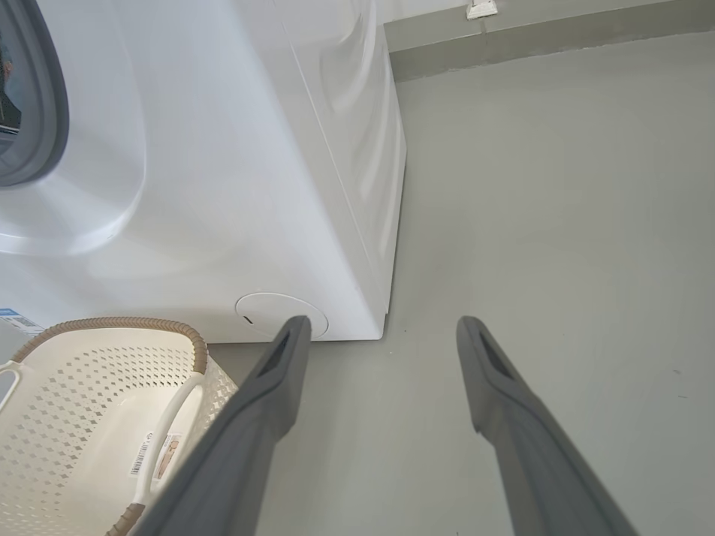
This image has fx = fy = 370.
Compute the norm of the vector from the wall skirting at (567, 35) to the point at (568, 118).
11.5 in
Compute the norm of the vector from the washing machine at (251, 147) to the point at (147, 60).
2.8 in
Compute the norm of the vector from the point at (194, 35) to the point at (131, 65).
1.9 in
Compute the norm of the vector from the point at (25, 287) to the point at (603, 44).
44.0 in
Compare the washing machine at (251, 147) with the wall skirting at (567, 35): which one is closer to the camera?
The washing machine
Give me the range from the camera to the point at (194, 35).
7.4 in
